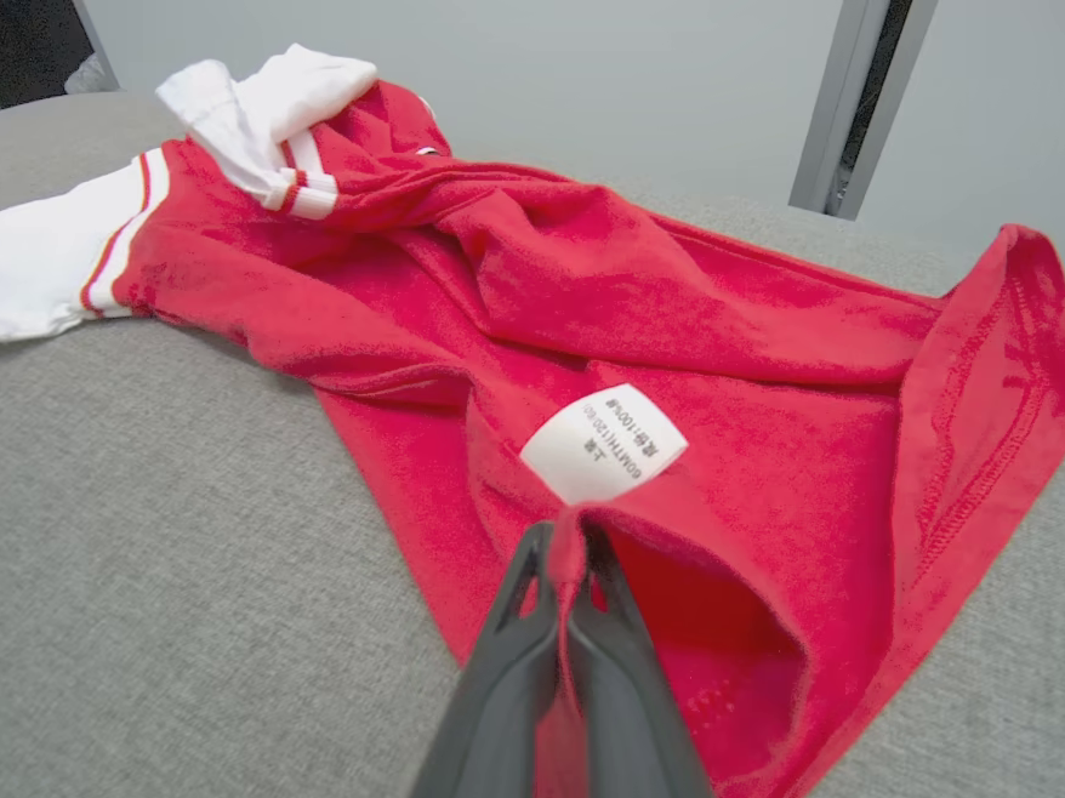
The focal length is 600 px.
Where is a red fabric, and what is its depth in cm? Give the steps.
Location: (487, 292)
Edge pixels: (324, 166), (968, 591)
Size in pixels = sqrt((968 - 324)^2 + (591 - 166)^2) = 772 px
Real size: about 23.4 cm
Depth = focal length * real size / size in pixels = 600 * 23.4 / 772 = 18.2 cm
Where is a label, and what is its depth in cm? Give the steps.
Location: (599, 450)
Edge pixels: (553, 492), (653, 403)
Size in pixels = sqrt((653 - 553)^2 + (492 - 403)^2) = 134 px
Real size: about 2.9 cm
Depth = focal length * real size / size in pixels = 600 * 2.9 / 134 = 13.0 cm
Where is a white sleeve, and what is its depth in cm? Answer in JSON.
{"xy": [6, 274], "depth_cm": 23.5}
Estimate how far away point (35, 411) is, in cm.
18.7
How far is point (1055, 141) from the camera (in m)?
0.462
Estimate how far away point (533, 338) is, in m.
0.192
